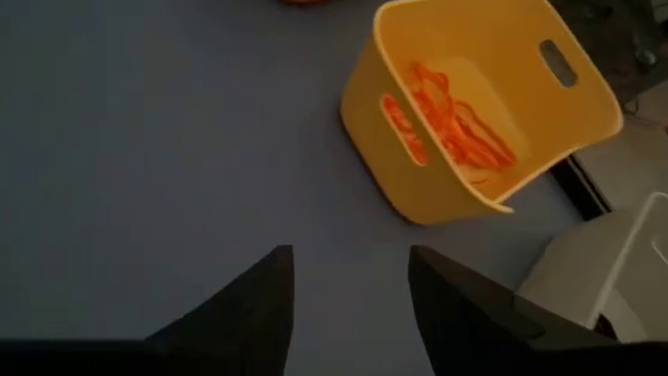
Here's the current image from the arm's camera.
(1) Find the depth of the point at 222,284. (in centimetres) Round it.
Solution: about 21 centimetres
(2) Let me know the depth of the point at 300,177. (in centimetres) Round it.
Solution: about 26 centimetres
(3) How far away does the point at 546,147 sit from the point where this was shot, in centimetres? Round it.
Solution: about 34 centimetres
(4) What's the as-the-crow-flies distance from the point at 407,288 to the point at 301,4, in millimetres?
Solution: about 236 millimetres
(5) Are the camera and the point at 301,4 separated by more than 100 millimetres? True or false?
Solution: true
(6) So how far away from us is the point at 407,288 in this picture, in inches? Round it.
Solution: about 10 inches
